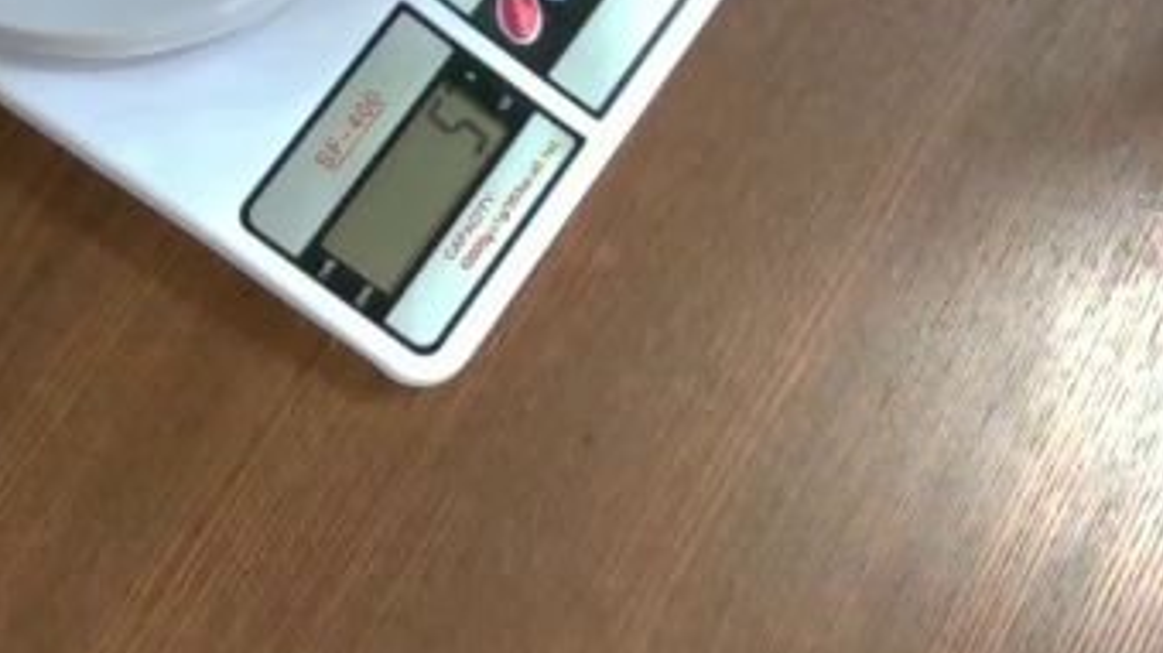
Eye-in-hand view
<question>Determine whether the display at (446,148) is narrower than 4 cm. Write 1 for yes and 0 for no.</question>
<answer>1</answer>
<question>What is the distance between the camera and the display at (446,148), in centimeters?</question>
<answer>The camera is 26.5 cm from the display at (446,148).</answer>
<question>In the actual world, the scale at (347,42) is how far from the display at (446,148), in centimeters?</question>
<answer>Estimated: 3.4 cm.</answer>
